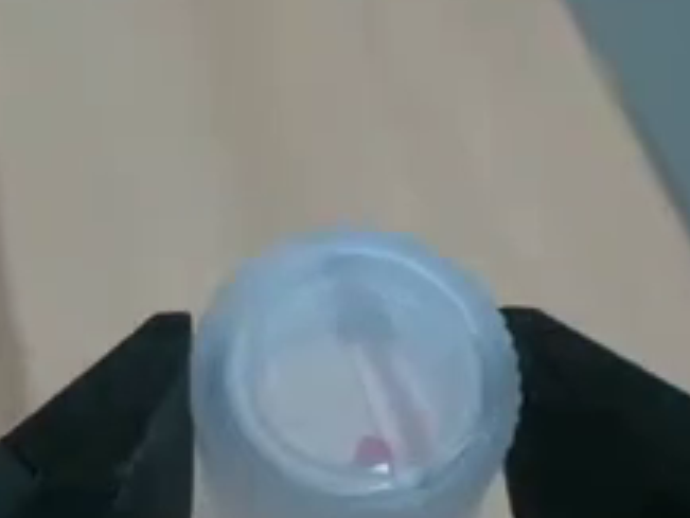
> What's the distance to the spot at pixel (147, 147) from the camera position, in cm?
28.6
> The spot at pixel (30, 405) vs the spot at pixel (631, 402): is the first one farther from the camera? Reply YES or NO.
YES
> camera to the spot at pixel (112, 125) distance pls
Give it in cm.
28.6
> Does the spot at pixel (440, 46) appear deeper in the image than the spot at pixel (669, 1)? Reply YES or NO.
NO
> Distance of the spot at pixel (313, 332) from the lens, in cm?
10.0
